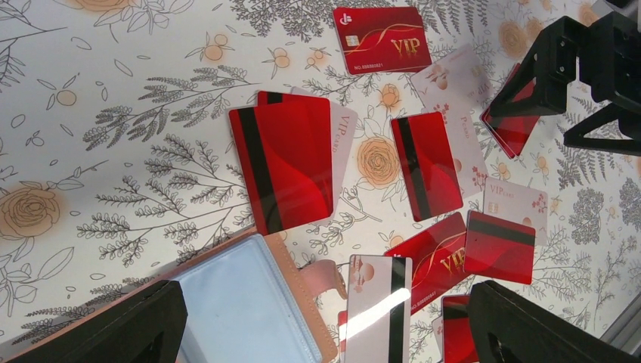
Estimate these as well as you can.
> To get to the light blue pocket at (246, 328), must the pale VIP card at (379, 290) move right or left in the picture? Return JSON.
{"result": "left"}
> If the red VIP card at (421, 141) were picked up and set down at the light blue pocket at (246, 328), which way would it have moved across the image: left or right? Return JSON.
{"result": "left"}
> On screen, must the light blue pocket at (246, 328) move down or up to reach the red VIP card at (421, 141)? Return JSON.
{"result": "up"}
